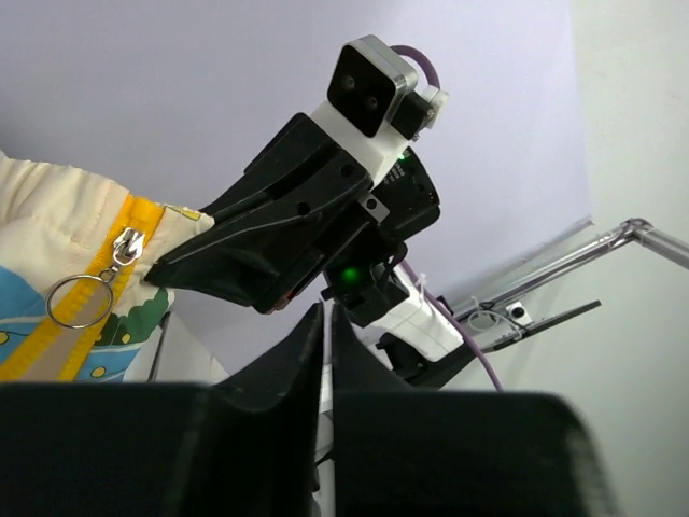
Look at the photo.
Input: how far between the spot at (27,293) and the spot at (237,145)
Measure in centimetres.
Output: approximately 54.0 centimetres
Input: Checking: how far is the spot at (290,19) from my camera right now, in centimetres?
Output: approximately 58.1 centimetres
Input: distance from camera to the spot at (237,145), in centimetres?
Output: approximately 65.0 centimetres
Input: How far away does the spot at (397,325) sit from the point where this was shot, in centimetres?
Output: approximately 47.5 centimetres
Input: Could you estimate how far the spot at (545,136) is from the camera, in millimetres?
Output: approximately 775 millimetres
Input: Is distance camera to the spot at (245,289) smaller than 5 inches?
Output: no
